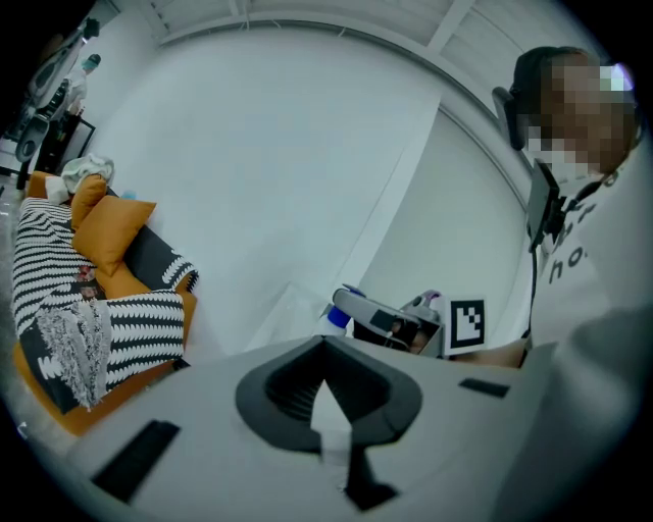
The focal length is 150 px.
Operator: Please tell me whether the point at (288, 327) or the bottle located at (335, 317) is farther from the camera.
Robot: point at (288, 327)
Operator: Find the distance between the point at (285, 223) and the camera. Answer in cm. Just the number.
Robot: 57.0
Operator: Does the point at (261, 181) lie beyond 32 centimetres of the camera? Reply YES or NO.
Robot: YES
